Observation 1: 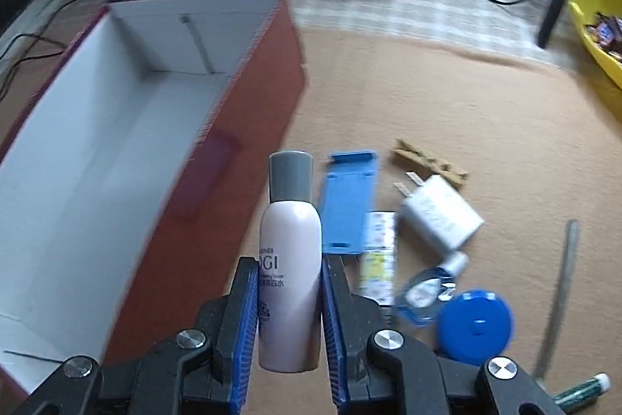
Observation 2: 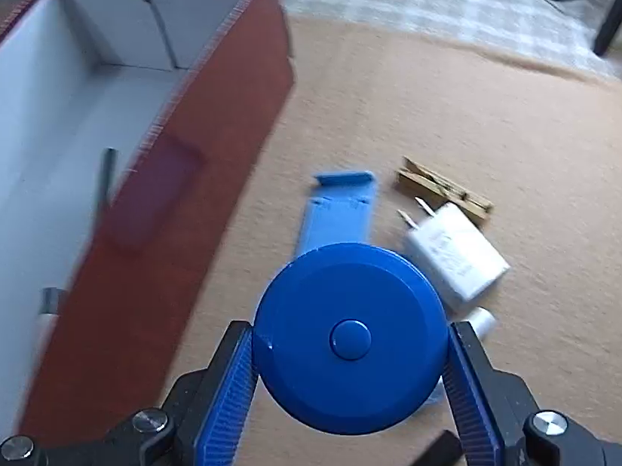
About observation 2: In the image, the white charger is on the right.
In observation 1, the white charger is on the right.
